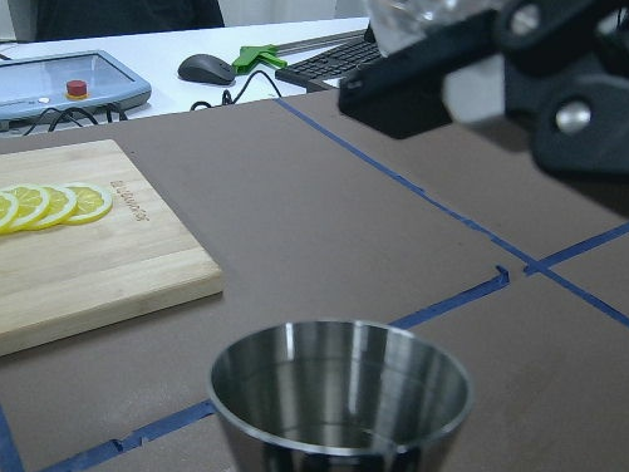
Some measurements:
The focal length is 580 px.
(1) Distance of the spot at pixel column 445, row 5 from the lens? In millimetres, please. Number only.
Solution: 121
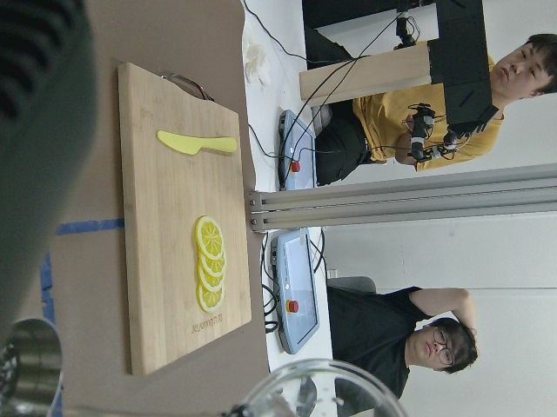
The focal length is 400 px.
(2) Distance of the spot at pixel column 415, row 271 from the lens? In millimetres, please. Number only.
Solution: 2427
